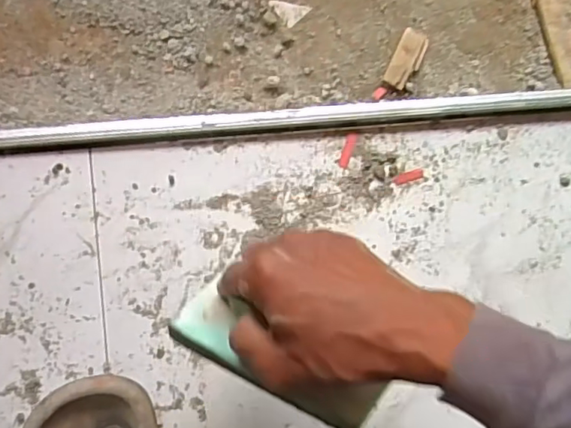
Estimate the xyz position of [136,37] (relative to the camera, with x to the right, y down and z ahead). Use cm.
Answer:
(-16.5, -19.5, 60.9)

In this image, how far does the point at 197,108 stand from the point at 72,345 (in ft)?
0.909

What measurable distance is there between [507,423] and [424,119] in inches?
13.72

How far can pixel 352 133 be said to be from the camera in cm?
55.6

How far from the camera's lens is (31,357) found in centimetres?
49.7

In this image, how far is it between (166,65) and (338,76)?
19.5 centimetres

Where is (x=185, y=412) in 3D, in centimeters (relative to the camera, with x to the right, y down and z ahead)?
(-9.3, 18.3, 50.9)

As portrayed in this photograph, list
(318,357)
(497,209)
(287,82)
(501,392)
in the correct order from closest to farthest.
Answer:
(501,392)
(318,357)
(497,209)
(287,82)

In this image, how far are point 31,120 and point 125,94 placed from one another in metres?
0.099

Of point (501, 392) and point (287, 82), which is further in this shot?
point (287, 82)

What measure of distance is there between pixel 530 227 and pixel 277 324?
14.40 inches

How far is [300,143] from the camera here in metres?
0.552

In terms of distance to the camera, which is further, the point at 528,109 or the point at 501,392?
the point at 528,109

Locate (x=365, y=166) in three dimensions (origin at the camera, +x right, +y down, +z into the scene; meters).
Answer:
(0.080, -0.048, 0.552)

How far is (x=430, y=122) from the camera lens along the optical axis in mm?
567

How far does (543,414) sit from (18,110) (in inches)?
21.01

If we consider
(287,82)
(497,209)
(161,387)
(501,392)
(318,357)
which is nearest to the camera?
(501,392)

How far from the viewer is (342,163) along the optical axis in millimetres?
552

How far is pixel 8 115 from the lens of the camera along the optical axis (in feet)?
1.826

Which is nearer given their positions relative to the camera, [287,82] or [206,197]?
[206,197]

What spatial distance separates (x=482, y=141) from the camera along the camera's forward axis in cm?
57.1

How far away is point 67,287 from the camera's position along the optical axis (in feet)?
1.660

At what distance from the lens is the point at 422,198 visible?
0.559 meters
